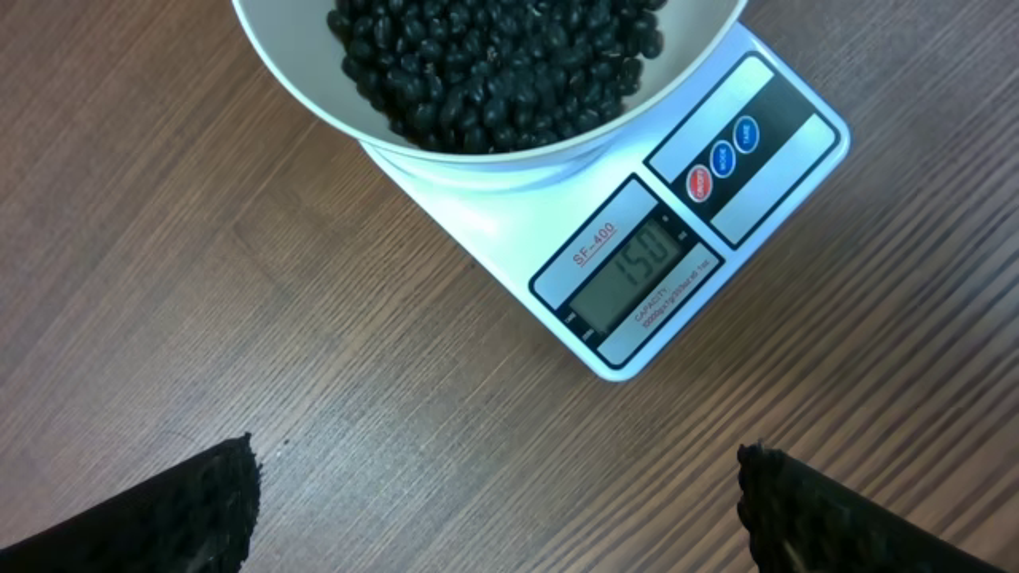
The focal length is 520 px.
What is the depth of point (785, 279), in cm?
23.6
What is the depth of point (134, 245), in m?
0.27
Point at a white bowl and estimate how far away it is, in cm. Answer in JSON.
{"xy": [295, 42], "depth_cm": 17.8}
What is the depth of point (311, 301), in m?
0.26
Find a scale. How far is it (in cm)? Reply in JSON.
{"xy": [613, 247], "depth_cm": 22.3}
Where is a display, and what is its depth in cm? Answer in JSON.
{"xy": [631, 272], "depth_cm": 22.3}
